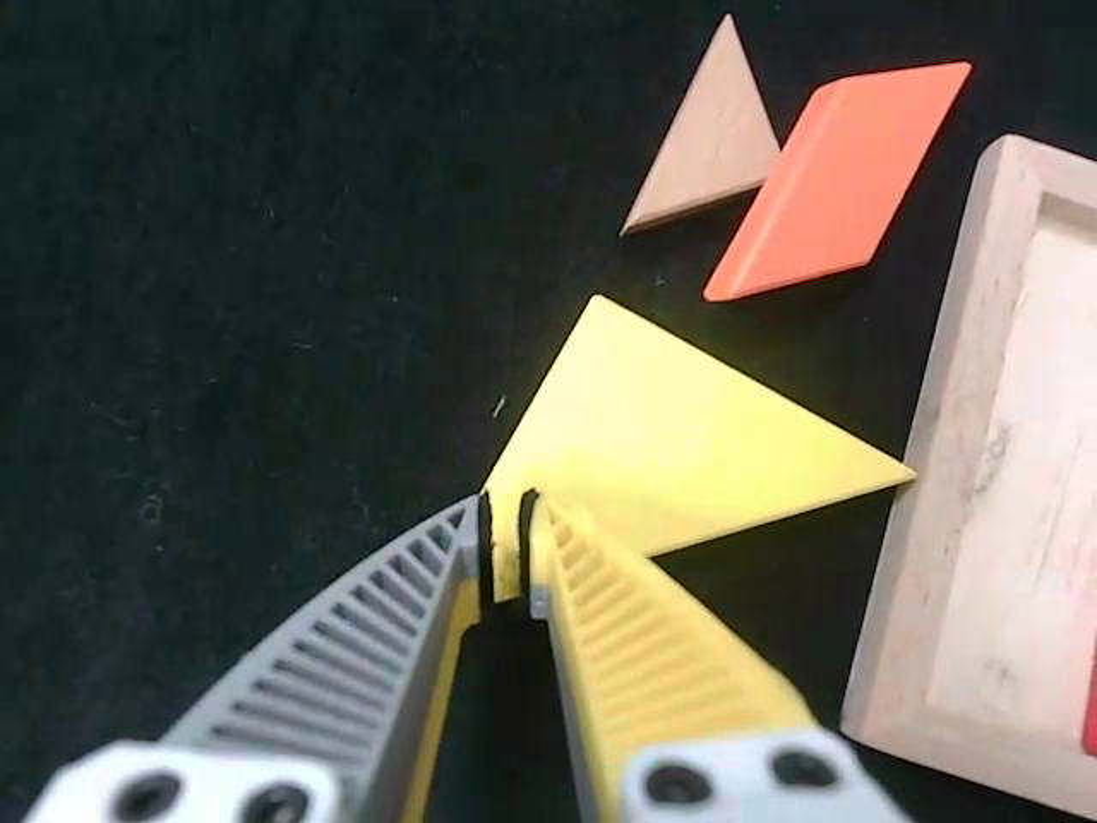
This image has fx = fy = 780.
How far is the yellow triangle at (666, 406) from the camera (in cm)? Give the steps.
Physical span ≈ 4.1 cm
Opposite edges: (640, 317), (705, 539)
Span in the image = √((705 − 640)² + (539 − 317)²) = 231 px
Depth = focal length × physical span ÷ span in the image = 780 × 4.1 ÷ 231 = 13.8 cm
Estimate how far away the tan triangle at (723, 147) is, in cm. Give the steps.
Physical span ≈ 2.0 cm
Opposite edges: (673, 123), (769, 169)
Span in the image = √((769 − 673)² + (169 − 123)²) = 106 px
Depth = focal length × physical span ÷ span in the image = 780 × 2.0 ÷ 106 = 14.7 cm
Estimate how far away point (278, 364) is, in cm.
14.5
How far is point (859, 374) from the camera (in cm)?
15.2
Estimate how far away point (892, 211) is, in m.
0.149
